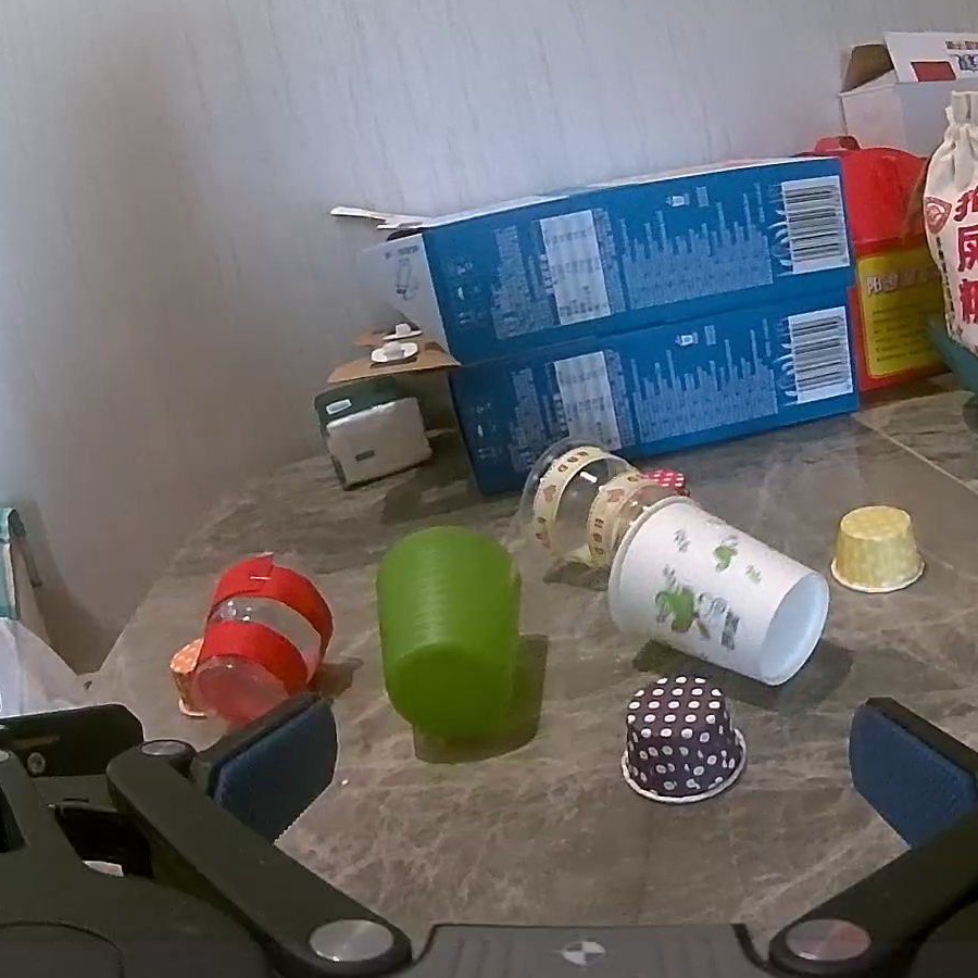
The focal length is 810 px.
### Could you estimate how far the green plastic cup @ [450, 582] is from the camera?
14 inches

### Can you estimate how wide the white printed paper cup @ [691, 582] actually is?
2 inches

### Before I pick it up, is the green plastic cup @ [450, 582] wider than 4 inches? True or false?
false

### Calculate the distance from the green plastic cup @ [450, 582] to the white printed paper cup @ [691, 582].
4 inches

